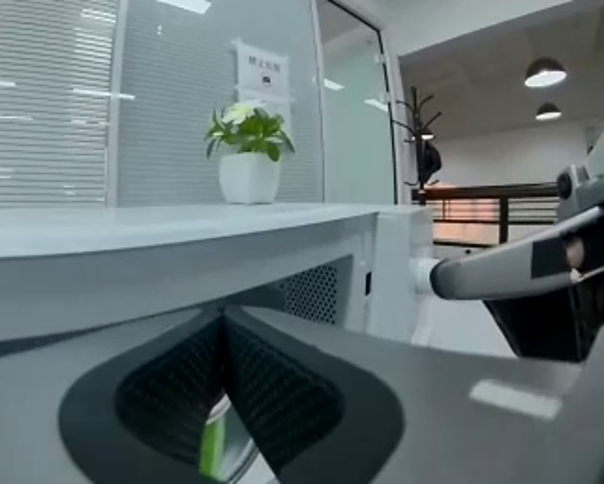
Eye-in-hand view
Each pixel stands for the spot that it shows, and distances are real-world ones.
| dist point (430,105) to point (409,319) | 2.98 metres |
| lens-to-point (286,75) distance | 1.31 metres |
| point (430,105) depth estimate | 2.64 metres |
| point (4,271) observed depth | 0.06 metres |
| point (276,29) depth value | 1.23 metres |
